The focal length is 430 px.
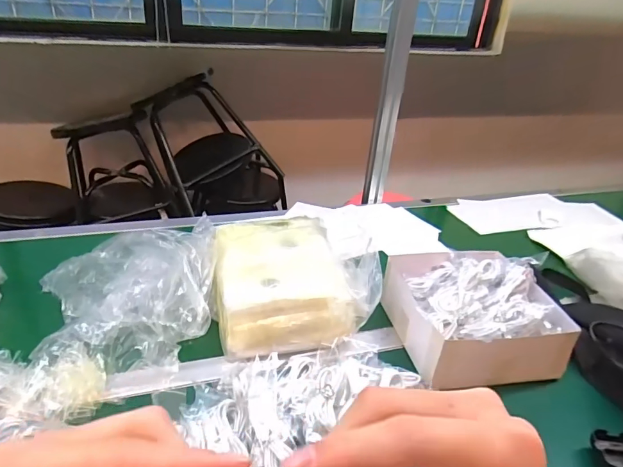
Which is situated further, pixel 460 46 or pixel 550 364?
pixel 460 46

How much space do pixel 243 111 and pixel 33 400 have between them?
3.605 feet

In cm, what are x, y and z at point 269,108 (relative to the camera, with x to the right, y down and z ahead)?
(-13.6, -40.1, 137.4)

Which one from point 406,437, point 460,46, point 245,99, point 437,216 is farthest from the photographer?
point 460,46

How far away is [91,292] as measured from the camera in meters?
0.664

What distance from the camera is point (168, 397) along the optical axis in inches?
21.41

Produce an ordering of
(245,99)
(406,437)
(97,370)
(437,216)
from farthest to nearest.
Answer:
1. (245,99)
2. (437,216)
3. (97,370)
4. (406,437)

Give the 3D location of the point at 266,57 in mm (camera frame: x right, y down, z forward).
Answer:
(-139, -537, 1305)

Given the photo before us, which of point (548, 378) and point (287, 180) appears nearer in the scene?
point (548, 378)

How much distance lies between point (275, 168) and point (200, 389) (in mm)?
1086

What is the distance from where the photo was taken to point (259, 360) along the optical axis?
532 mm

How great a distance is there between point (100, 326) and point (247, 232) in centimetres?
25.7

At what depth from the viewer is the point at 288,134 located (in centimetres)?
136.5

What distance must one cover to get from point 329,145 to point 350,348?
2.640ft

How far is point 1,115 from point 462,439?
255.8 cm

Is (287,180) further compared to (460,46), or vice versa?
(460,46)

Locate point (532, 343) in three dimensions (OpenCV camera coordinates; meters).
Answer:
(0.296, 0.147, 0.592)

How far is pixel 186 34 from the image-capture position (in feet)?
5.378

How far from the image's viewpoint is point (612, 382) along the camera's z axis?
61.0 centimetres

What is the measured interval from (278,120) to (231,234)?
0.779 meters

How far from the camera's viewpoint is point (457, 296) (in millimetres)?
622

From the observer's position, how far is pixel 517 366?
60.2 centimetres

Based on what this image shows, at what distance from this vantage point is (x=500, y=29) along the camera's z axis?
1962 mm
